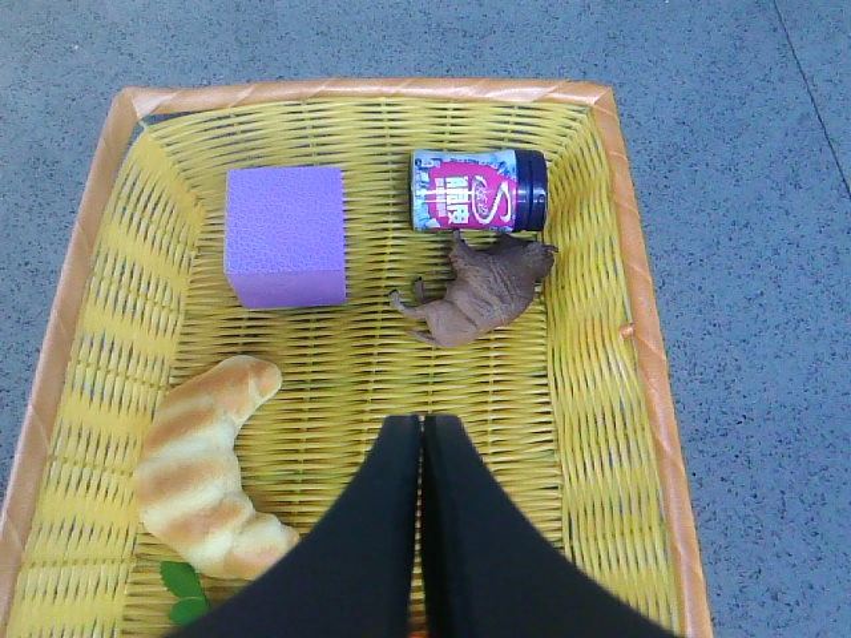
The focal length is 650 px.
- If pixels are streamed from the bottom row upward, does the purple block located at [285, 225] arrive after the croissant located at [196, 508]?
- yes
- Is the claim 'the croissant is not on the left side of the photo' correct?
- no
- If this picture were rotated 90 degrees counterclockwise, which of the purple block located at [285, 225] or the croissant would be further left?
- the purple block
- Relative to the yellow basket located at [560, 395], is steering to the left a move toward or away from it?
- away from
